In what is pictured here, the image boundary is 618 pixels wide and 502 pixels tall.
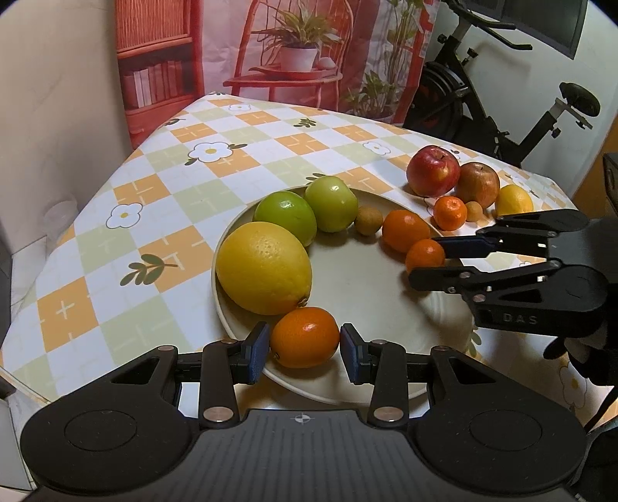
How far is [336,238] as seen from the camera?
249 mm

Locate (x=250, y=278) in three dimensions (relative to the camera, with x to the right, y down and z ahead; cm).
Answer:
(-2.9, 1.0, 15.8)

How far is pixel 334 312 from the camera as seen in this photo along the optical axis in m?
0.202

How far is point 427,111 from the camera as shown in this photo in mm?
1217

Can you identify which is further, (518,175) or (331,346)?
(518,175)

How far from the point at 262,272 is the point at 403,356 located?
0.091 meters

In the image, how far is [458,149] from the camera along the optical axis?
1.568 ft

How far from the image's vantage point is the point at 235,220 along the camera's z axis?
0.216m

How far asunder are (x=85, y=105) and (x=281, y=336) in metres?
0.996

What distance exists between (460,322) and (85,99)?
107.2 cm

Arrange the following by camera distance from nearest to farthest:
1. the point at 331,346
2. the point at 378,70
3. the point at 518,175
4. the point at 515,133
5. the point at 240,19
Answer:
the point at 331,346
the point at 518,175
the point at 240,19
the point at 378,70
the point at 515,133

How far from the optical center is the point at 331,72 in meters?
0.848

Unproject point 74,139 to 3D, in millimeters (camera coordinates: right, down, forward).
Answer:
(-767, -409, 674)

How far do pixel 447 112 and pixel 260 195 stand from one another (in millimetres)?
1321

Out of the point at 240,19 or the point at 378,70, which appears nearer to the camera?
the point at 240,19

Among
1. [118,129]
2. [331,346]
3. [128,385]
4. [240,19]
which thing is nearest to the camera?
[128,385]

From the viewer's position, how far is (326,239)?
0.810 ft

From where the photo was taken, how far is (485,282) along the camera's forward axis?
0.148m

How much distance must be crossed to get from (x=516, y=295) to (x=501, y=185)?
392mm

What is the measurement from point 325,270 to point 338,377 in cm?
8.7

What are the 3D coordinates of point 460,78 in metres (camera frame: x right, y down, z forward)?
(0.748, -0.869, 1.018)

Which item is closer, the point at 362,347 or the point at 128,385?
the point at 128,385

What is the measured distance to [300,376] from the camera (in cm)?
16.1
